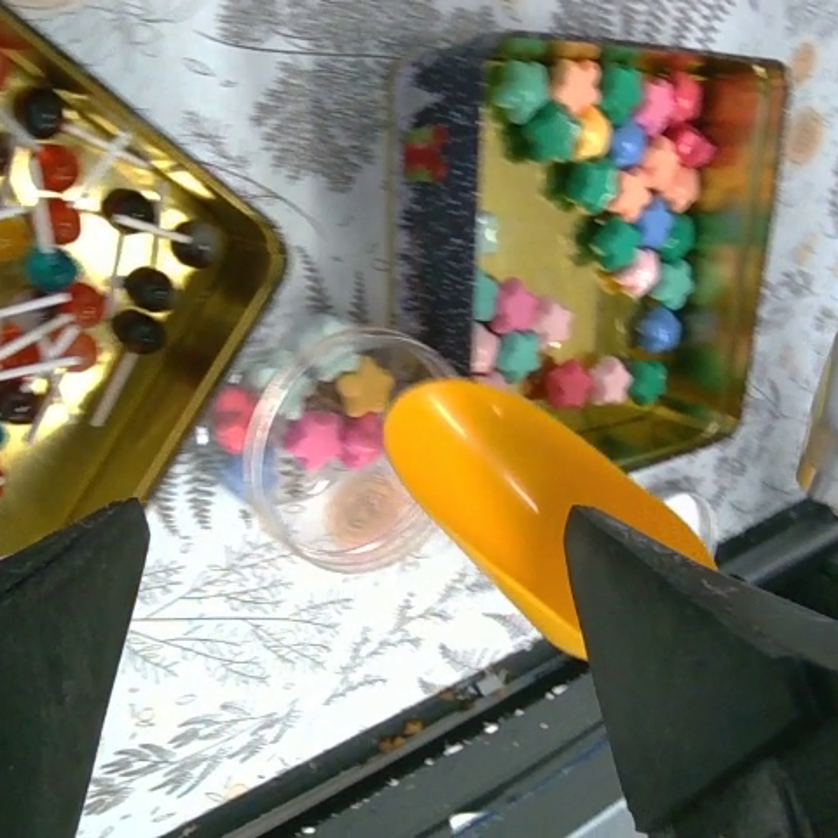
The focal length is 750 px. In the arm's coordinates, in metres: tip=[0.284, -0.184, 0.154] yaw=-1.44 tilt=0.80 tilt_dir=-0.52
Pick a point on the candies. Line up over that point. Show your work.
Candies: at (594, 191)
Going straight down, the gripper lands at: (185, 415)
Gap right in the image ≈ 0.193 m
Gap up in the image ≈ 0.069 m
Image right, in the arm's axes = (cos(yaw), sin(yaw)) = (cos(-1.44), sin(-1.44)) = (0.130, -0.991)
Image up, in the arm's axes = (-sin(yaw), cos(yaw)) = (0.991, 0.130)
Move = gap right × image right + gap up × image up = 0.193 × (0.130, -0.991) + 0.069 × (0.991, 0.130) = (0.093, -0.182) m
New position = tip + move = (0.284, -0.184) + (0.093, -0.182) = (0.377, -0.366) m
Distance to move = √(0.093² + (-0.182)²) = 0.204 m
Lined up before moving (within 0.02 m)? 0.204 ≥ 0.02, so no
